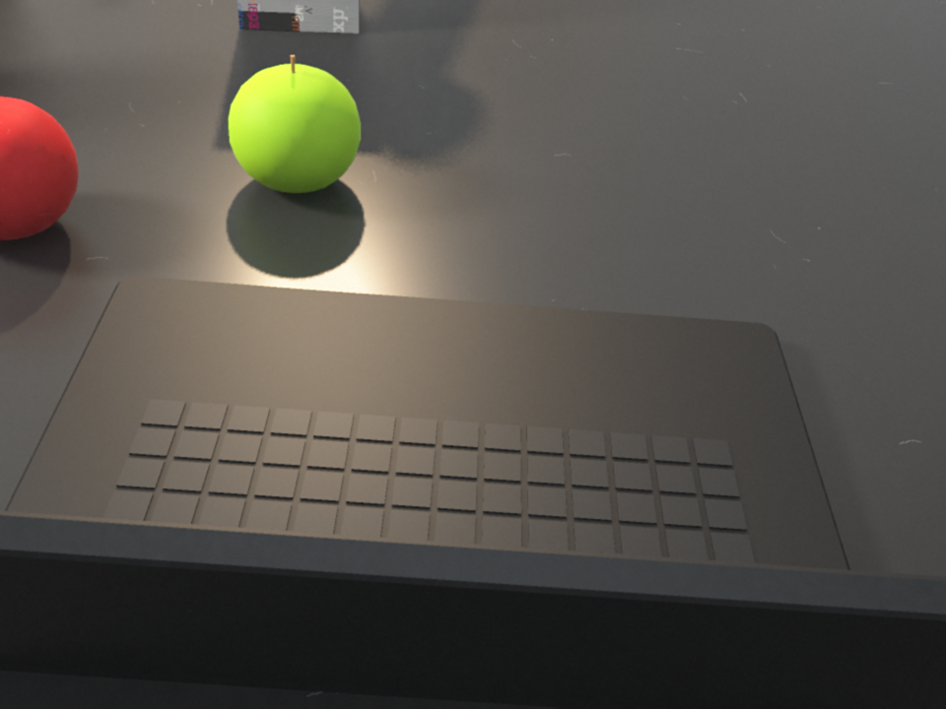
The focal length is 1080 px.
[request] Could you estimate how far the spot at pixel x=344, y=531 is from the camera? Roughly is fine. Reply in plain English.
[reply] From the viewpoint of this photo, the spot at pixel x=344, y=531 is 0.44 meters away.
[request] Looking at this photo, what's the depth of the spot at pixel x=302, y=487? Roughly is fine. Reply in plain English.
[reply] From the lens, the spot at pixel x=302, y=487 is about 0.45 meters away.
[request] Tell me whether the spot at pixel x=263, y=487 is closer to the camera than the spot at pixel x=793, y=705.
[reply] No.
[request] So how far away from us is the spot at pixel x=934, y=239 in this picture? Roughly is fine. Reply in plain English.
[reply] The z-distance from the camera to the spot at pixel x=934, y=239 is 0.67 meters.
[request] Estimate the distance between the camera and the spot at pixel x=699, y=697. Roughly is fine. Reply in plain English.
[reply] The spot at pixel x=699, y=697 sits 0.35 meters from the camera.
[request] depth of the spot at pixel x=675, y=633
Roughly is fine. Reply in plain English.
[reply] The distance from the camera to the spot at pixel x=675, y=633 is 0.23 meters.
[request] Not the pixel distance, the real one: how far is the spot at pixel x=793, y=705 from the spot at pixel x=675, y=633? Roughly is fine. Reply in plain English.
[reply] The 3D distance between the spot at pixel x=793, y=705 and the spot at pixel x=675, y=633 comes to 0.15 meters.
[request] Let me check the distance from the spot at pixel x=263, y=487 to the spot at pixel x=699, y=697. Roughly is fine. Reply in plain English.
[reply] The estimated distance from the spot at pixel x=699, y=697 to the spot at pixel x=263, y=487 is 0.20 meters.
